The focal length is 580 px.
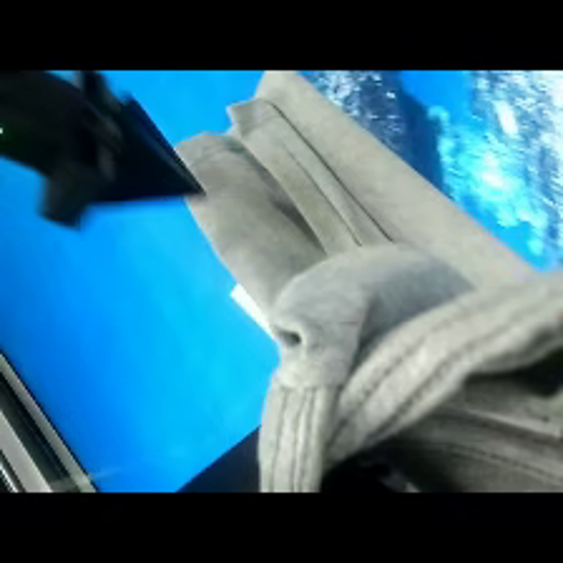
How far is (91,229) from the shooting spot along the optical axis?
592 mm

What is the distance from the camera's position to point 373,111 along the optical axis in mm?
440

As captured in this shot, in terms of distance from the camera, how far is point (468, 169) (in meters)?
0.398

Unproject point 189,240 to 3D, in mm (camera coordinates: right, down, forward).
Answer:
(-50, -67, 529)

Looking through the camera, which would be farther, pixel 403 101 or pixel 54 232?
pixel 54 232

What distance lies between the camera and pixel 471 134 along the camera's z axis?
0.402 metres

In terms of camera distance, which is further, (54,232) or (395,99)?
(54,232)

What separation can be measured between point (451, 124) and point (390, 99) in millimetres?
52

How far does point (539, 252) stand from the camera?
1.207 ft

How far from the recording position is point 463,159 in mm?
401

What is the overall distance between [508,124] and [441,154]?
0.150 ft

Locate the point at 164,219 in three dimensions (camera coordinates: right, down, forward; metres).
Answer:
(-0.075, -0.088, 0.546)

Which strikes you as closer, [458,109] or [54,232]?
[458,109]

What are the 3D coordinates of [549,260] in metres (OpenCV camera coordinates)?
(0.192, -0.033, 0.365)

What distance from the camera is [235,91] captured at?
0.514m

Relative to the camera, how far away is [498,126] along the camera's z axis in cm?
39.4

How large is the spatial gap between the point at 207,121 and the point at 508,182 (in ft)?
0.875

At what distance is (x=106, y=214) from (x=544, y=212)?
39.4 cm

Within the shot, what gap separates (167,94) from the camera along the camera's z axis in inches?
21.88

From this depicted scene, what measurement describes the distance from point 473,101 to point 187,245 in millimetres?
261

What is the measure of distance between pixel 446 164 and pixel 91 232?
1.155 feet
